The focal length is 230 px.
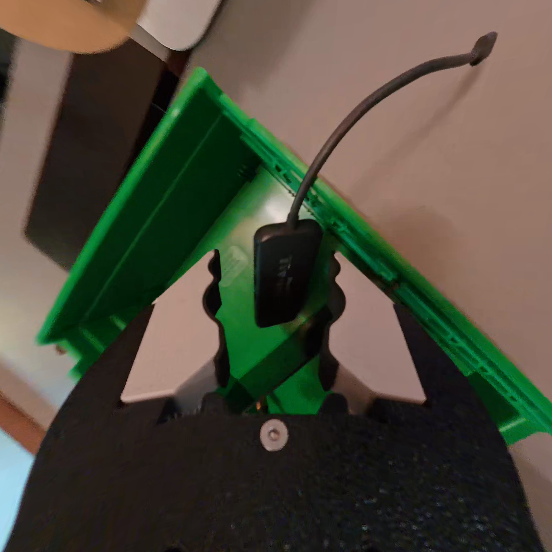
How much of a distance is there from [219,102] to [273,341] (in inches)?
7.77

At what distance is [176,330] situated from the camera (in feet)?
0.262

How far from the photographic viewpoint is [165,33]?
7.80 inches

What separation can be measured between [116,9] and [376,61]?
0.167 metres

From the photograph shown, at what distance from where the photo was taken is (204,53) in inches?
7.83

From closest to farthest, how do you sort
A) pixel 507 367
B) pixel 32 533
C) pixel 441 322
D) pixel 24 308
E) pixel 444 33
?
1. pixel 32 533
2. pixel 507 367
3. pixel 441 322
4. pixel 444 33
5. pixel 24 308

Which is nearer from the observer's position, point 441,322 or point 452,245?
point 441,322

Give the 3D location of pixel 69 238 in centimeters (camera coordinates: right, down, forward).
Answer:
(-24.3, -4.5, 27.3)

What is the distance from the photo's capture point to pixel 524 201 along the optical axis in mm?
171

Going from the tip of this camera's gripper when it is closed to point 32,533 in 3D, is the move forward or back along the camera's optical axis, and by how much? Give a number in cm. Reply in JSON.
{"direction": "back", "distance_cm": 11.2}

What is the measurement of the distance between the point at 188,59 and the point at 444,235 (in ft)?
0.872

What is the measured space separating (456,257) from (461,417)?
174 mm

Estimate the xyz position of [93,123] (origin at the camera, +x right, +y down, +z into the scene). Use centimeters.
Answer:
(-18.6, -15.5, 23.5)

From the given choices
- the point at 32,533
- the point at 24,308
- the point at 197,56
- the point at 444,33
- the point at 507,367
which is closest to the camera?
the point at 32,533

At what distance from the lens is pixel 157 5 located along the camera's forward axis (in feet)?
0.640

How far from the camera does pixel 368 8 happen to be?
0.551ft

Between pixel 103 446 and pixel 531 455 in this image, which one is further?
pixel 531 455

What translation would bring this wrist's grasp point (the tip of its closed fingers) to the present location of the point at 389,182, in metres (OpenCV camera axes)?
(0.093, -0.062, 0.036)

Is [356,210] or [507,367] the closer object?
[507,367]

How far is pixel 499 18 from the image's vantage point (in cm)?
15.3

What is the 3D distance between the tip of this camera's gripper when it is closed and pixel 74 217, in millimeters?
261

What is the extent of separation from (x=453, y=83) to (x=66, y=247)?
406mm

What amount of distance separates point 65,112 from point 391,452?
370 millimetres

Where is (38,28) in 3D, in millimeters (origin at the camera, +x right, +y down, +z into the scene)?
(-108, -113, 106)

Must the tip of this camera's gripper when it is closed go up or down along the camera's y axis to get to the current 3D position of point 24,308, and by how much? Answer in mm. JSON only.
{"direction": "down", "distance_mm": 59}

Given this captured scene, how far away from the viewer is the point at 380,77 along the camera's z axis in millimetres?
175

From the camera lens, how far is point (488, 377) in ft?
0.465
